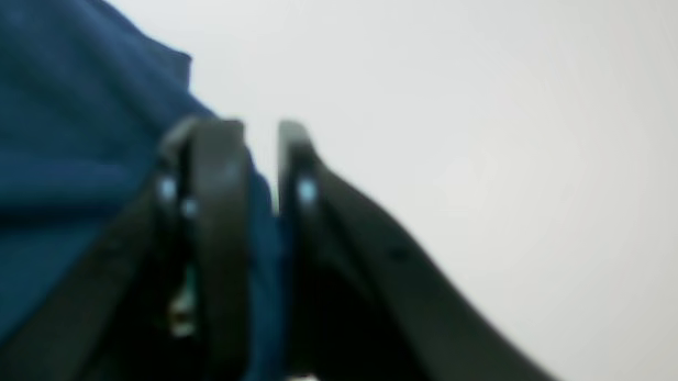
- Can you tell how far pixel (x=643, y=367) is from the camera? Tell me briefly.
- About 21.0 cm.
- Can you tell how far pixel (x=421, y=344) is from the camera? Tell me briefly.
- About 6.8 cm.
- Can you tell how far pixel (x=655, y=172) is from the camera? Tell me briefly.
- About 21.5 cm.
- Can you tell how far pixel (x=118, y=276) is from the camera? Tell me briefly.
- About 7.8 cm.
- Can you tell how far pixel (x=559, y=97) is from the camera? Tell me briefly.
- About 20.4 cm.
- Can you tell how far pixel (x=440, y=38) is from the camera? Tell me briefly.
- About 19.0 cm.
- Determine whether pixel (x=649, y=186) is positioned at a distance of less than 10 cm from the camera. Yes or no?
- No
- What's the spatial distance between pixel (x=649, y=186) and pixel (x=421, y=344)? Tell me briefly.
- 17.4 cm or so.
